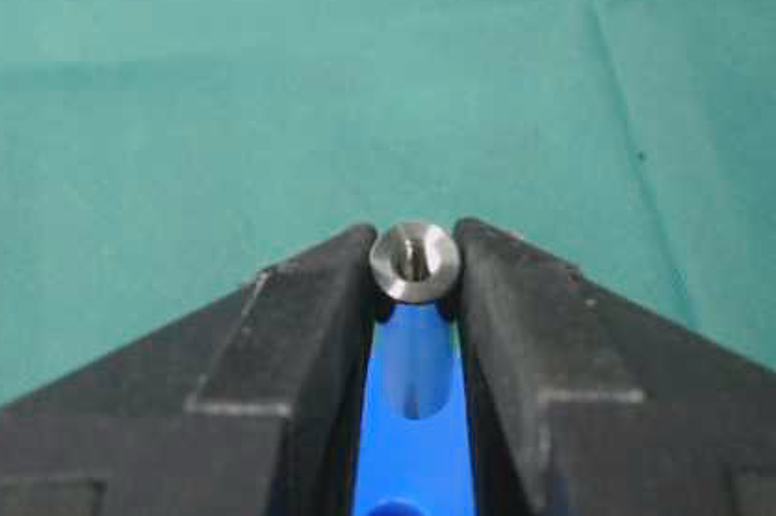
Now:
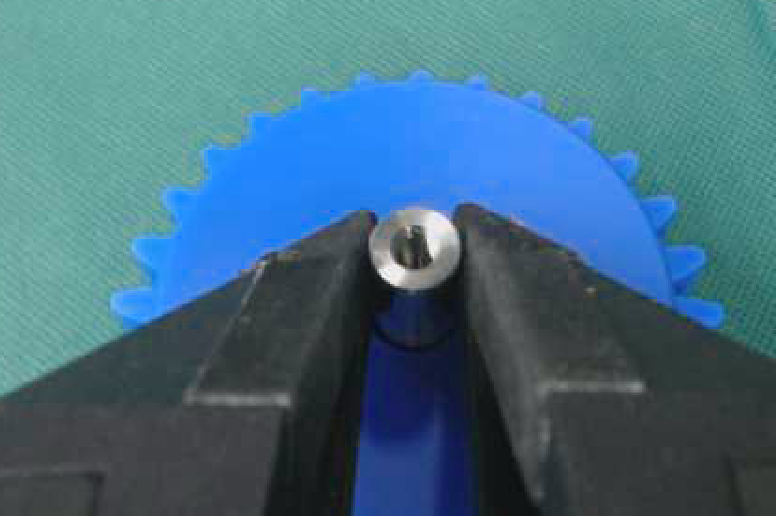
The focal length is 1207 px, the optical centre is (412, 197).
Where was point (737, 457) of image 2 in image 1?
on the gripper
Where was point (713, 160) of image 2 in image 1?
hidden
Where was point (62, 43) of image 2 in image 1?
[123, 301]
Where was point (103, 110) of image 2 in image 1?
hidden
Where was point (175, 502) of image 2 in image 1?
on the gripper
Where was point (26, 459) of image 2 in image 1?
on the gripper
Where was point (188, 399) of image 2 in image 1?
on the gripper
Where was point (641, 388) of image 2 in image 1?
on the gripper
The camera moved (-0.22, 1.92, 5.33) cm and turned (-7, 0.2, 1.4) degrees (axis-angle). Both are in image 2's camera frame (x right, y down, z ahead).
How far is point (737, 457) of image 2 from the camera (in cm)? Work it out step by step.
In image 1: it moves with the camera, so can't triangulate
Depth by eye ~ 8.1 cm
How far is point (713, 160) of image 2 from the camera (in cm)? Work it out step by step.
In image 1: hidden, so can't triangulate
Depth by eye ~ 19.7 cm
